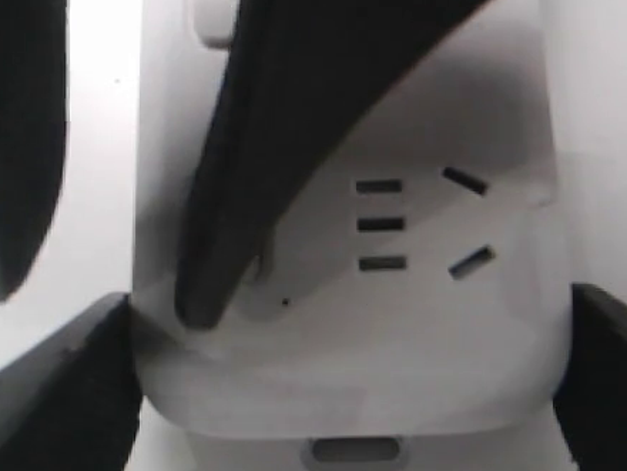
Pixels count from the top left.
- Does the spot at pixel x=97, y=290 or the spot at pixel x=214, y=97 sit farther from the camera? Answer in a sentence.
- That's the spot at pixel x=97, y=290.
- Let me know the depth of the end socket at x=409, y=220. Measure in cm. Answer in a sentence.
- The depth is 11.4 centimeters.
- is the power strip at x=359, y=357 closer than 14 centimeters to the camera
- yep
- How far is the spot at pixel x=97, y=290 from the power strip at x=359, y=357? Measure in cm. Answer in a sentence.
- The distance is about 6.1 centimeters.
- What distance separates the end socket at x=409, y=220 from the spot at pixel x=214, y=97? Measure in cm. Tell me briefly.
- Around 3.9 centimeters.
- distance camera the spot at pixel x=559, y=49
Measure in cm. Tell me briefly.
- Somewhere near 14.6 centimeters.
